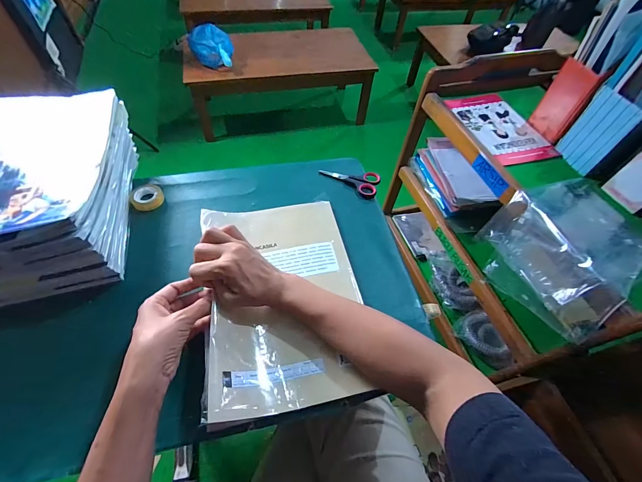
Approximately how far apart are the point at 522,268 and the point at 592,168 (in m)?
0.308

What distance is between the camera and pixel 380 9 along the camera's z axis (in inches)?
88.01

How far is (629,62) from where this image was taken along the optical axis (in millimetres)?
589

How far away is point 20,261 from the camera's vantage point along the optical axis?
35.9 centimetres

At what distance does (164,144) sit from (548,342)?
1.804m

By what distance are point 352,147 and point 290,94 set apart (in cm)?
48.9

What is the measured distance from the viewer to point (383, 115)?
2.136 meters

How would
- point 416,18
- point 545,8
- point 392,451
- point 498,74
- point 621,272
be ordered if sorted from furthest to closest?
point 416,18, point 545,8, point 498,74, point 621,272, point 392,451

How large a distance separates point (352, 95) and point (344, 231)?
4.784ft

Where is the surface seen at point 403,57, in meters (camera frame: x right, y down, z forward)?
(0.599, -1.333, 2.209)

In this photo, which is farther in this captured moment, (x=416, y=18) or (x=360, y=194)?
(x=416, y=18)

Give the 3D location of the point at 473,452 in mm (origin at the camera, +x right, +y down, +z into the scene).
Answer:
(126, 175, 252)

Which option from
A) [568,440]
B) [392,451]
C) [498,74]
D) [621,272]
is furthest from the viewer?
[498,74]

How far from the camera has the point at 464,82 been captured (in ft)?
2.859

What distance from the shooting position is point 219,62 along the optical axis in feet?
4.584

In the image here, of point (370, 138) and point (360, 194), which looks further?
point (370, 138)

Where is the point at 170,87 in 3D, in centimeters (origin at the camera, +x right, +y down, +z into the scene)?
(-91.5, -93.1, 184.9)

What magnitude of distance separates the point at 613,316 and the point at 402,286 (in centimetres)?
37.8

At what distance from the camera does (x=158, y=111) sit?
1.887m

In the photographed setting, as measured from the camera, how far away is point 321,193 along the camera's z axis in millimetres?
536

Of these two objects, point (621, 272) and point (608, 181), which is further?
point (608, 181)

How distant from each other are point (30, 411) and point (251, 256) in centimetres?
32.1

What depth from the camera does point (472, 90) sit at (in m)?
0.918
